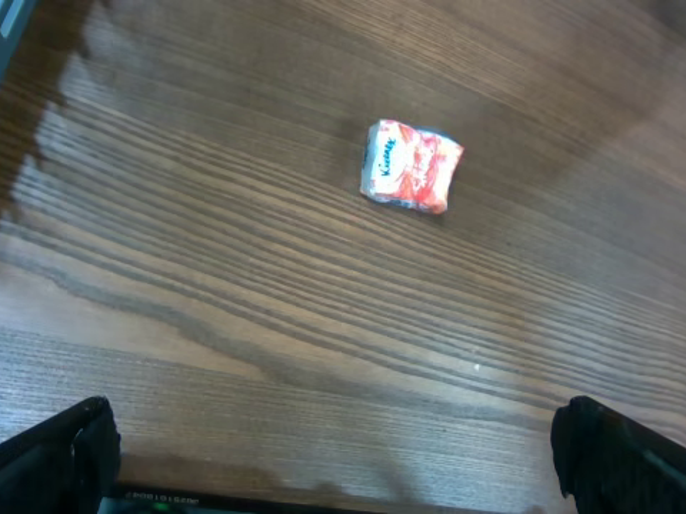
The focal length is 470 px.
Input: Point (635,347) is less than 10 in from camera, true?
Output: No
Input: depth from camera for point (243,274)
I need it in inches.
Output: I'd estimate 12.8 in.
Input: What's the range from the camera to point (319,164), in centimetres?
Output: The depth is 34.4 cm.
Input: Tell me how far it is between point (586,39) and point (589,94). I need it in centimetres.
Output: About 5.2 cm.
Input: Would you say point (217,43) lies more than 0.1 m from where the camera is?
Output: Yes
